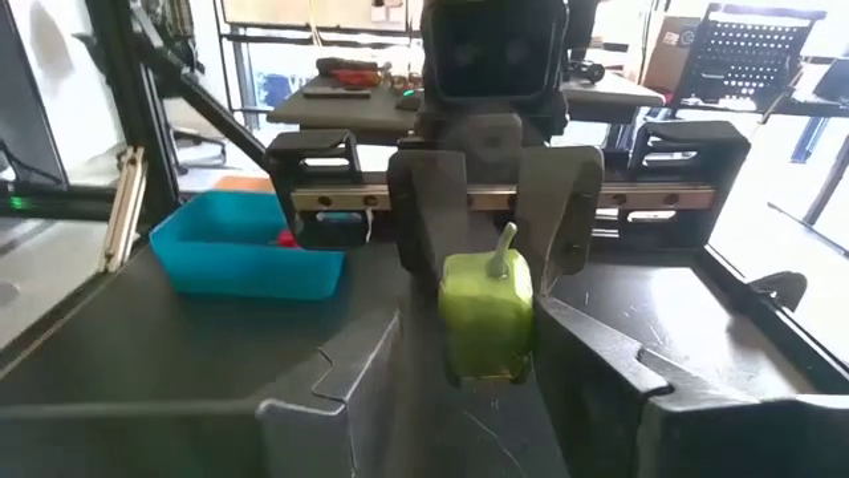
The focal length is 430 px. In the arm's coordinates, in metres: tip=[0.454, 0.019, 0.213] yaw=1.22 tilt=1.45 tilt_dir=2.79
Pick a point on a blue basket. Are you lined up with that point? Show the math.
Blue basket: at (222, 256)
Spot straight below the gripper: below the picture
Error right in the picture ≈ -0.206 m
Error up in the picture ≈ 0.272 m
Picture right, in the arm's axes = (cos(yaw), sin(yaw)) = (cos(1.22), sin(1.22)) = (0.344, 0.939)
Picture up, in the arm's axes = (-sin(yaw), cos(yaw)) = (-0.939, 0.344)
Move = error right × picture right + error up × picture up = -0.206 × (0.344, 0.939) + 0.272 × (-0.939, 0.344) = (-0.326, -0.100) m
New position = tip + move = (0.454, 0.019) + (-0.326, -0.100) = (0.128, -0.081) m
Length of the move = √((-0.326)² + (-0.100)²) = 0.341 m
Lined up (within 0.02 m)? 0.341 ≥ 0.02, so no
